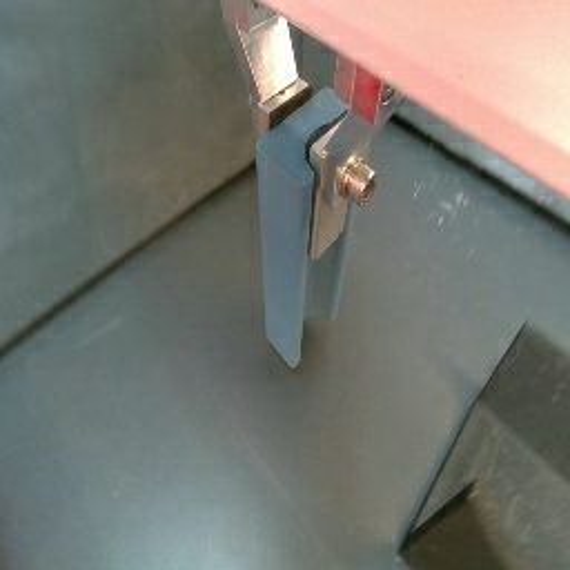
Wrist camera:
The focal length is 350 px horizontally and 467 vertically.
(1) Could you check which is nearer to the camera, the spot at pixel (439,239) or the spot at pixel (475,388)?
Solution: spot at pixel (475,388)
(2) Estimate how far from the lens the spot at pixel (464,241) is. Give it in centimeters. Number only.
Solution: 25.9
(3) Ranking the spot at pixel (128,152) and the spot at pixel (297,457) by distance from the camera, which comes out farther?
Solution: spot at pixel (128,152)
